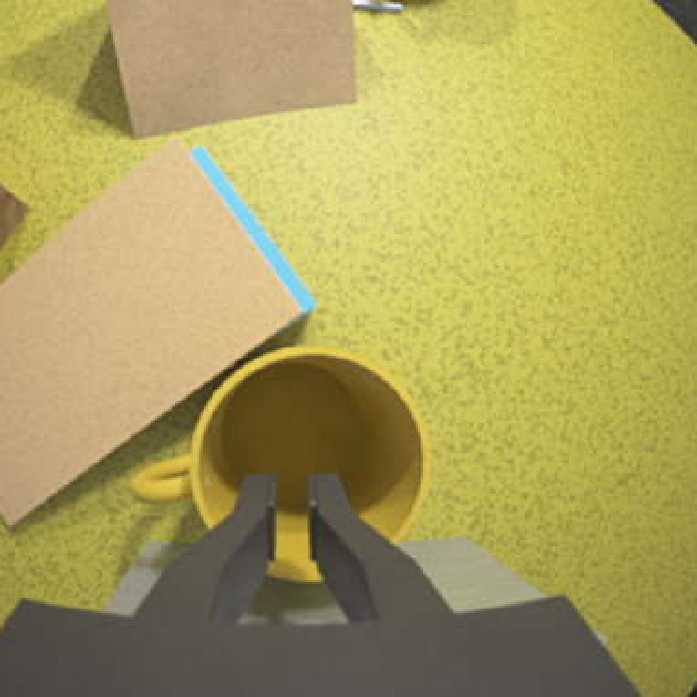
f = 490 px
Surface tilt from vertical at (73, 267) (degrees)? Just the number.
81
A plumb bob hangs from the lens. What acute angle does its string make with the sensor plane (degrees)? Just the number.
79
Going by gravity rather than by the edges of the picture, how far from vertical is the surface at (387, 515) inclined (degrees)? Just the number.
0
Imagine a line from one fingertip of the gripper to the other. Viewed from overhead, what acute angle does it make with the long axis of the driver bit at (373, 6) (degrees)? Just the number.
2
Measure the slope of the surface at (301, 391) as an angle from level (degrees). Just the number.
0
